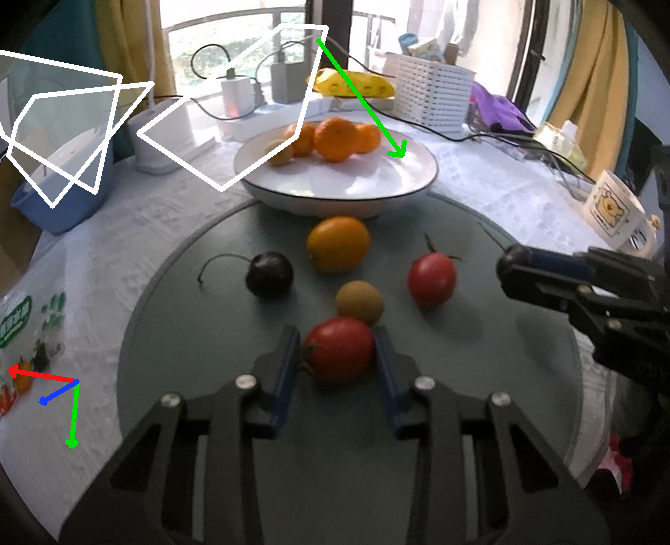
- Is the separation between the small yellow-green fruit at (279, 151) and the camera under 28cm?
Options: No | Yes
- Yes
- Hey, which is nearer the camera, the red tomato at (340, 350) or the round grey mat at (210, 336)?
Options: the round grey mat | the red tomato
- the red tomato
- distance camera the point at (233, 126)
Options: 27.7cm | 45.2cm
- 27.7cm
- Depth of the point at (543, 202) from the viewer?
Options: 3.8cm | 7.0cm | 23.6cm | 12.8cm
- 23.6cm
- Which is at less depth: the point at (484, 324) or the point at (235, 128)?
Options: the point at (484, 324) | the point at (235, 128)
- the point at (484, 324)
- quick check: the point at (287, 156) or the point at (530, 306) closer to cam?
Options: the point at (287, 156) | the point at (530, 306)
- the point at (530, 306)
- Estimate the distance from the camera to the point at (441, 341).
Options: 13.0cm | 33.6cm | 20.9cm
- 13.0cm
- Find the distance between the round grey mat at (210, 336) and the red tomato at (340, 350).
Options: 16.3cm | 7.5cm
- 7.5cm
